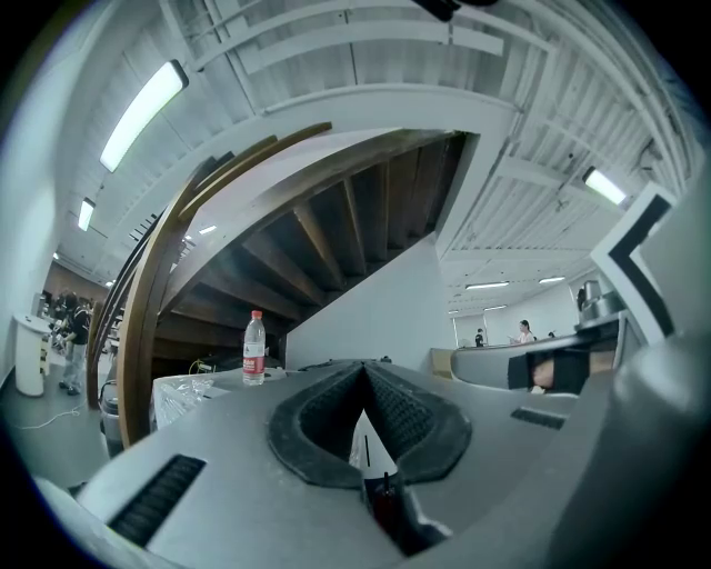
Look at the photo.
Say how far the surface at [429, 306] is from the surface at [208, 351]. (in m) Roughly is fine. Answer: Straight-line distance, the surface at [429, 306] to the surface at [208, 351]: 2.0 m.
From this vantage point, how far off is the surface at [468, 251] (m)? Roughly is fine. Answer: As far as I can tell, the surface at [468, 251] is 2.4 m from the camera.
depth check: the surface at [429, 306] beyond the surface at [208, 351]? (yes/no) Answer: Yes
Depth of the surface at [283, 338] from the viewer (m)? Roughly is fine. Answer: The camera is separated from the surface at [283, 338] by 1.6 m.
